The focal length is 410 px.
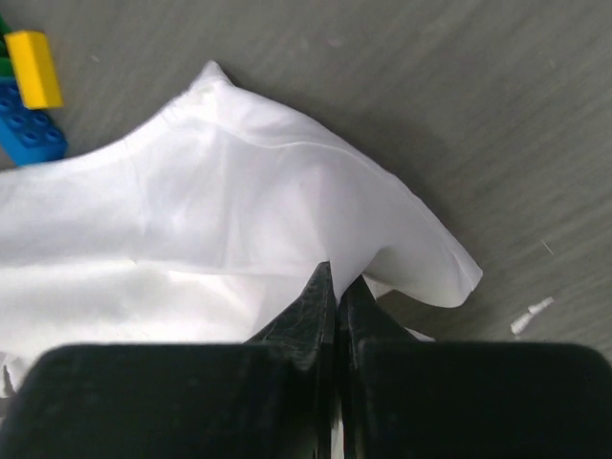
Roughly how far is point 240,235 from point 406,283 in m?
0.102

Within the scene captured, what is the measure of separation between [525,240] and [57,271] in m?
0.307

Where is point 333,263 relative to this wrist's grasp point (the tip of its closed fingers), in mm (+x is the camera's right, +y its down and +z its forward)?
(-2, -5, -4)

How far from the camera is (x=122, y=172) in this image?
0.289 meters

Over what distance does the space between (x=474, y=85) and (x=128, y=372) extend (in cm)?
18.5

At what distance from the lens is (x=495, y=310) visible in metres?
0.199

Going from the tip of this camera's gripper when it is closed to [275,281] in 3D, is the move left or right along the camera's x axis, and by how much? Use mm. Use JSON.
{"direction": "left", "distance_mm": 28}

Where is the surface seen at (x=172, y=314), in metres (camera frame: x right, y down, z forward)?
(-0.087, 0.056, 0.281)

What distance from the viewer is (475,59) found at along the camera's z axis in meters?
0.175

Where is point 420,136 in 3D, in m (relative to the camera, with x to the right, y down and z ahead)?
(0.056, -0.045, 0.196)

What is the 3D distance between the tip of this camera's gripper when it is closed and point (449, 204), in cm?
8.2

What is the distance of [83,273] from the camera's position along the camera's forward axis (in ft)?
0.997

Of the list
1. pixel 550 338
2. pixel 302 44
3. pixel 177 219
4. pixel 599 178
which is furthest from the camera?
pixel 177 219

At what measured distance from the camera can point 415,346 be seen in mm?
34

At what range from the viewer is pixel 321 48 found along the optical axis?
0.209 metres

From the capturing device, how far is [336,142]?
0.671ft

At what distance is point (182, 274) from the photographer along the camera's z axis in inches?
10.74

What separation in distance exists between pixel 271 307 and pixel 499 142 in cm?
14.6

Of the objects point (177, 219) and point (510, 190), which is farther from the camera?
point (177, 219)

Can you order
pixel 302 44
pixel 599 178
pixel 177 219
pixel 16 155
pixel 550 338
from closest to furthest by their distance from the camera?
pixel 599 178 < pixel 550 338 < pixel 302 44 < pixel 177 219 < pixel 16 155

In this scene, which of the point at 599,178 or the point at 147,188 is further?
the point at 147,188

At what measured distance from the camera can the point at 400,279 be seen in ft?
0.590

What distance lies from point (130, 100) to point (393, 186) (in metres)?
0.193

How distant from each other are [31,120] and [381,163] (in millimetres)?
272

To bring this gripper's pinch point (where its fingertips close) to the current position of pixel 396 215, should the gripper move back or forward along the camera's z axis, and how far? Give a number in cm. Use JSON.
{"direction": "forward", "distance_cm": 3.3}

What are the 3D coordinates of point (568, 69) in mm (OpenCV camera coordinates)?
(108, -66, 159)

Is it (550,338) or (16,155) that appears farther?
(16,155)
